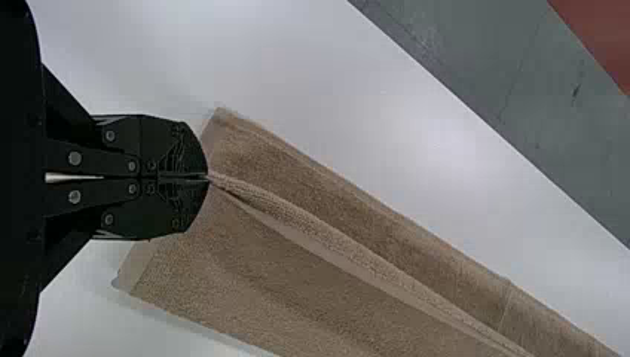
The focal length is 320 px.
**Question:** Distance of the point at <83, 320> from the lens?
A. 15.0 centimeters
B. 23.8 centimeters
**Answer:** B. 23.8 centimeters

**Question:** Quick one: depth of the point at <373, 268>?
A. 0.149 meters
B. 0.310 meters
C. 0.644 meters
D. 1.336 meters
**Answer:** B. 0.310 meters

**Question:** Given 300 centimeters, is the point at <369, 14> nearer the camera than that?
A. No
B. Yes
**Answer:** B. Yes

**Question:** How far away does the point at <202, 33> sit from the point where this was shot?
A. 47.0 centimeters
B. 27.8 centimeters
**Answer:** B. 27.8 centimeters

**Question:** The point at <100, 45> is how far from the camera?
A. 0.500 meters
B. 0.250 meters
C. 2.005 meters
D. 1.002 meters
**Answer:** B. 0.250 meters

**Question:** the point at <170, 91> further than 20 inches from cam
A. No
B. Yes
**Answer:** A. No

